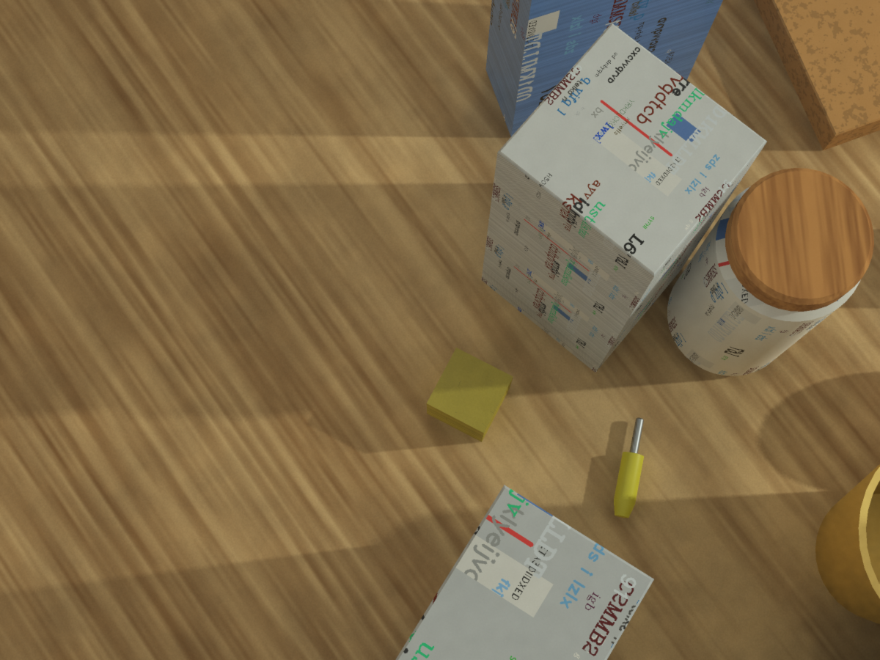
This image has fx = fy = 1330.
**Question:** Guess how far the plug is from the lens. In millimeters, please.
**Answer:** 632 mm

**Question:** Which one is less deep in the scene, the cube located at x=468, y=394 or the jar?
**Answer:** the jar

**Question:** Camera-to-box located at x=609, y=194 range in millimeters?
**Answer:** 482 mm

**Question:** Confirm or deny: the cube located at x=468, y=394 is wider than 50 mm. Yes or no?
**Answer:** no

